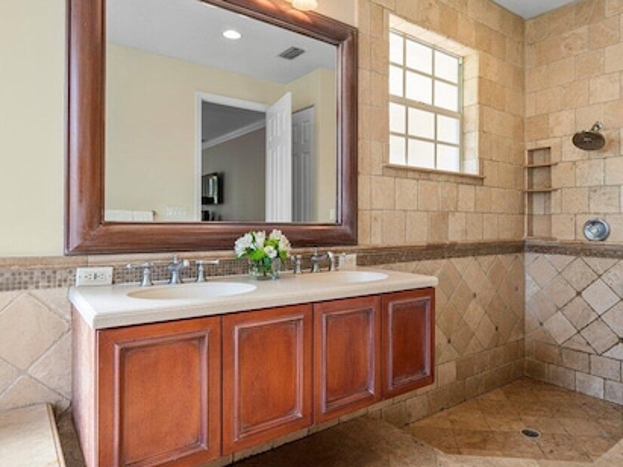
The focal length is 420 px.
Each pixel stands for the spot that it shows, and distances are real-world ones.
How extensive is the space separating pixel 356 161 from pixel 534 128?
180 cm

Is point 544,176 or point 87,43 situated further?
point 544,176

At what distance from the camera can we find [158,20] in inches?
69.4

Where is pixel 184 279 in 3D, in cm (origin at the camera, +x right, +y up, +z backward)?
(-51, -19, -178)

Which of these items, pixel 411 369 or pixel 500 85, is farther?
pixel 500 85

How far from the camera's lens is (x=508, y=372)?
306 cm

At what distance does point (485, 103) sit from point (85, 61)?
2.49m

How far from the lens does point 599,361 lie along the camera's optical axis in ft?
8.94

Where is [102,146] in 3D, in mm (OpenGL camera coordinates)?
(-776, 330, -1647)

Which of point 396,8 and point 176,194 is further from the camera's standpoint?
point 396,8

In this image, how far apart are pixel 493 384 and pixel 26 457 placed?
9.01ft

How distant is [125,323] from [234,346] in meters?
0.33

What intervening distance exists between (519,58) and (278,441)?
10.5 ft

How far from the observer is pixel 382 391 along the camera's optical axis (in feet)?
5.70

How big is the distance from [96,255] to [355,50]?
1.61 m

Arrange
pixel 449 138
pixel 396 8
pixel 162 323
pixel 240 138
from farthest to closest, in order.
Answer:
1. pixel 449 138
2. pixel 396 8
3. pixel 240 138
4. pixel 162 323

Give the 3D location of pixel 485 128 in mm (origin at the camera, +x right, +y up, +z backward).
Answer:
(1278, 770, -2920)

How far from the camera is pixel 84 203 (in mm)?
1612

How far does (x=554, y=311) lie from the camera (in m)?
2.99

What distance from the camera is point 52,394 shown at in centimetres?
160

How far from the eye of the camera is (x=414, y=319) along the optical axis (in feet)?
6.04

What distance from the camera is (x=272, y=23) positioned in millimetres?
2004

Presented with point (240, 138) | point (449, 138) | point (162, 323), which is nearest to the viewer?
point (162, 323)
